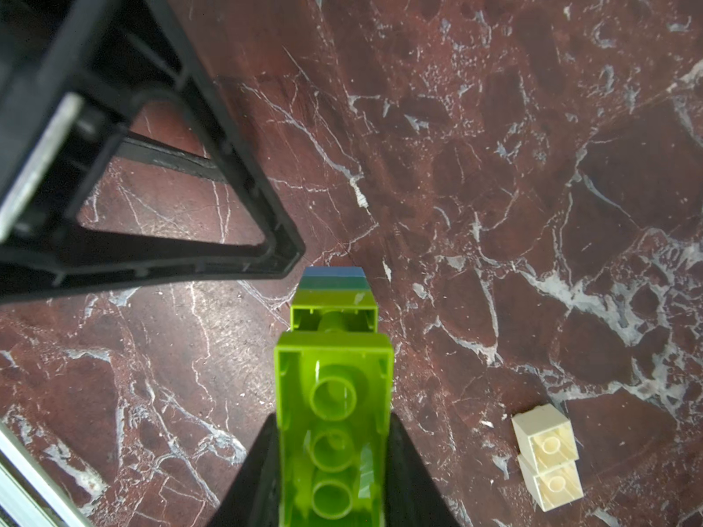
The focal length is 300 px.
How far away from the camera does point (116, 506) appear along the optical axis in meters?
0.22

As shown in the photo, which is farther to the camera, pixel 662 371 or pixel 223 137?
pixel 662 371

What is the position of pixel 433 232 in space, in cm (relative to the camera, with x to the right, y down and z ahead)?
(5.6, -2.1, 21.1)

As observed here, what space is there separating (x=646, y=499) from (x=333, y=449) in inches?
13.78

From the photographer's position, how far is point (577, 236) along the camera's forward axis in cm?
22.4

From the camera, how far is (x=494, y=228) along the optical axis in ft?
0.71

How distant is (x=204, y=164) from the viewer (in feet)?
0.53

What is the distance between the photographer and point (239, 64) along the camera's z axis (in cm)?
17.8

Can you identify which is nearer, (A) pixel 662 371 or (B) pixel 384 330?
(B) pixel 384 330

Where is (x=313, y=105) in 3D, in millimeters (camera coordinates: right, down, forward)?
(-25, -95, 187)

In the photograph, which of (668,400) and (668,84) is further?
(668,400)

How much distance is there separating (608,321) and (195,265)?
0.946 ft

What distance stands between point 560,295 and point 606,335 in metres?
0.05

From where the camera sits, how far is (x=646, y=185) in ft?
0.73

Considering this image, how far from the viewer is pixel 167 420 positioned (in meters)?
0.21

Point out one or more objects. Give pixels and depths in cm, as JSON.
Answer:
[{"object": "lime brick", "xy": [333, 396], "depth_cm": 8.2}]

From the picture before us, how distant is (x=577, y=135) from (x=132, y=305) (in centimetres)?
32.4

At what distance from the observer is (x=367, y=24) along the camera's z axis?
0.18m
